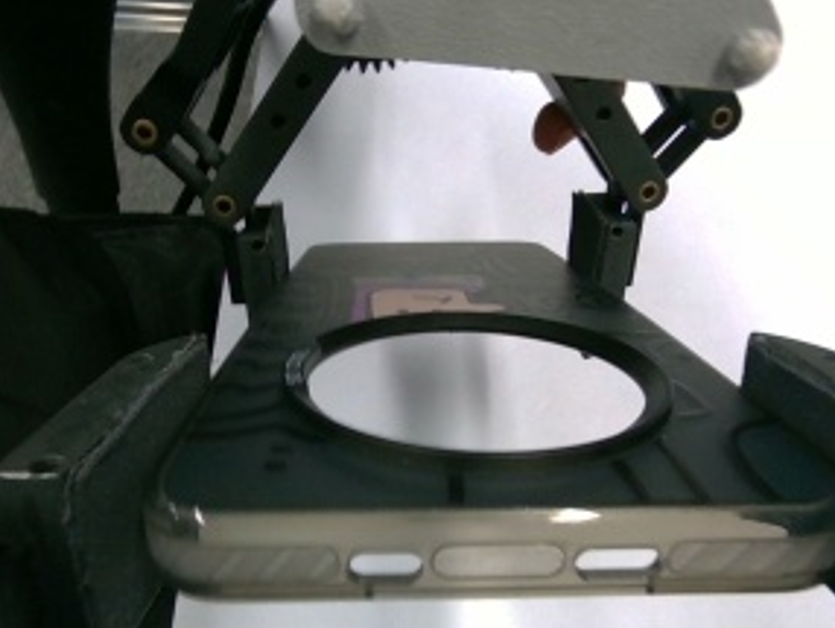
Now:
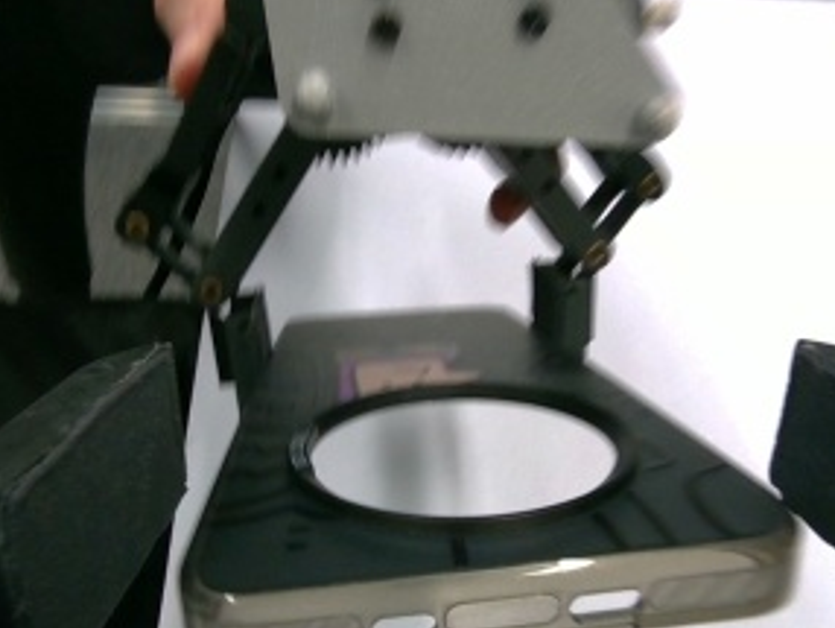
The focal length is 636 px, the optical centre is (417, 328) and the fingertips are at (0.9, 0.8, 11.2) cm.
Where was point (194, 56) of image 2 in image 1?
out of view
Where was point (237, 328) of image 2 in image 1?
[251, 244]
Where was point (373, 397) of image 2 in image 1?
[385, 322]
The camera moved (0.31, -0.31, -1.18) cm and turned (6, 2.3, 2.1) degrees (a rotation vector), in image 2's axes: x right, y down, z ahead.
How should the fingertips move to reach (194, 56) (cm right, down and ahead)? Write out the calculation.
Match in image 1: out of view, so can't triangulate
Estimated depth ~ 13.4 cm
Right of the camera = (x - centre x) * depth / focal length = (194 - 417) * 13.4 / 636 = -4.7 cm
Down from the camera = (y - centre y) * depth / focal length = (56 - 328) * 13.4 / 636 = -5.7 cm
Offset = (right, down, depth) - fingertips = (-4.7, -5.7, 13.4) - (0.9, 0.8, 11.2) = (-5.6, -6.5, 2.2) cm
Between the fingers? no
